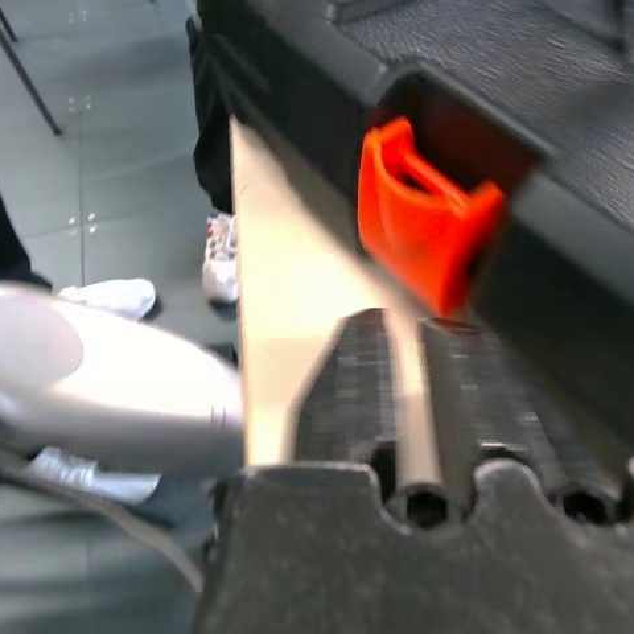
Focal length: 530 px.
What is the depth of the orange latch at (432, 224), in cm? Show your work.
Actual span ≈ 3.1 cm
Edge pixels: (361, 171), (476, 256)
Apparent span = √((476 − 361)² + (256 − 171)²) = 143 px
Distance = focal length × actual span ÷ apparent span = 530 × 3.1 ÷ 143 = 11.5 cm
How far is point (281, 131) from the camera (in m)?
0.148
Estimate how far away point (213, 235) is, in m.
0.927
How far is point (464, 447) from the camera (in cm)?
6.3
